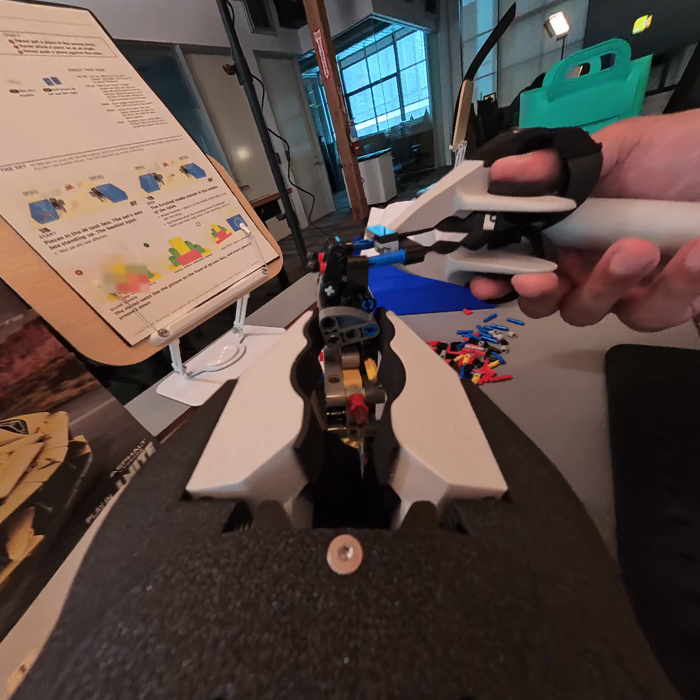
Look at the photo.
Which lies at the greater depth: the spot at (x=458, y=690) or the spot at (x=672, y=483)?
The spot at (x=672, y=483) is further away.
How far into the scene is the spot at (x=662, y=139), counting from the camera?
The camera is 13.5 cm from the spot at (x=662, y=139).
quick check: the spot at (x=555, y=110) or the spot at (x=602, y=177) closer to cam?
I'd say the spot at (x=602, y=177).
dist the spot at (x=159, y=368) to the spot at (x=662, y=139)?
About 239.4 cm, straight-line.
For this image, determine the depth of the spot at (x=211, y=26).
About 358.2 cm from the camera.
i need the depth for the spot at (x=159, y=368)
I'd estimate 202.1 cm.
